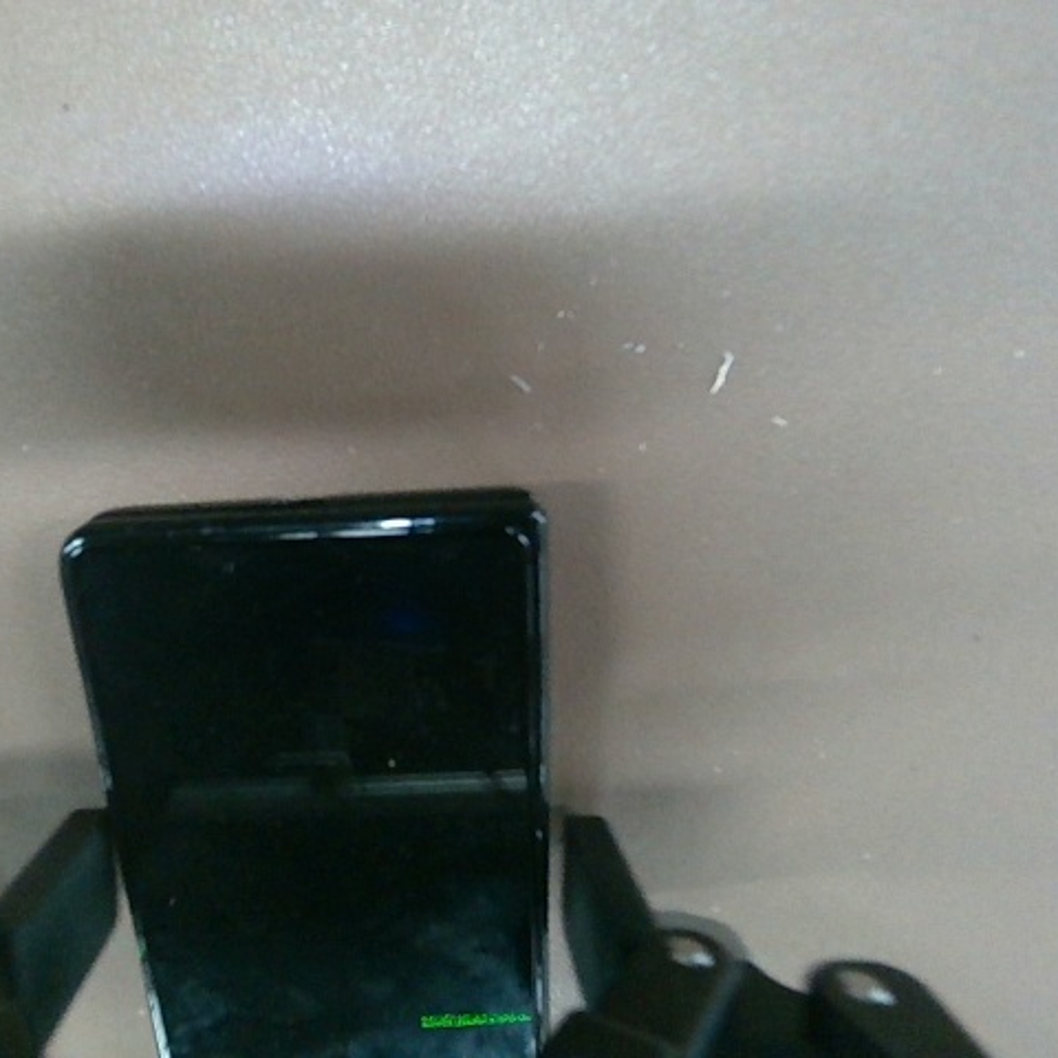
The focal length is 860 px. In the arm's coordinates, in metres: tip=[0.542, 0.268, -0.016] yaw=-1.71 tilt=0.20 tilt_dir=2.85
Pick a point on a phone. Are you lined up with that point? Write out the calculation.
Phone: pixel (314, 730)
Going straight down, the gripper lands at: (348, 842)
Error right in the picture ≈ -0.002 m
Error up in the picture ≈ 0.039 m
Picture right, in the arm's axes = (cos(yaw), sin(yaw)) = (cos(-1.71), sin(-1.71)) = (-0.139, -0.990)
Picture up, in the arm's axes = (-sin(yaw), cos(yaw)) = (0.990, -0.139)
Move = error right * picture right + error up * picture up = -0.002 * (-0.139, -0.990) + 0.039 * (0.990, -0.139) = (0.039, -0.003) m
Target = tip + move = (0.542, 0.268) + (0.039, -0.003) = (0.581, 0.265) m
Length of the move = sqrt(0.039^2 + (-0.003)^2) = 0.039 m
Lined up (within 0.02 m)? 0.039 >= 0.02, so no
